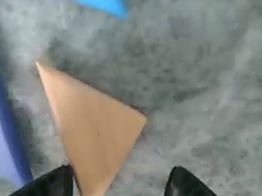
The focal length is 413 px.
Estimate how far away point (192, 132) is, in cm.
12.6
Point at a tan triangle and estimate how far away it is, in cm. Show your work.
Position in the image: (93, 128)
Edge pixels: (60, 140), (140, 112)
Size in pixels = √((140 - 60)² + (140 - 112)²) = 85 px
Physical size ≈ 2.5 cm
Depth = focal length · physical size / size in pixels = 413 · 2.5 / 85 = 12.1 cm
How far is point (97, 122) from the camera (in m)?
0.12
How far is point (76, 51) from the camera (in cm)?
11.6
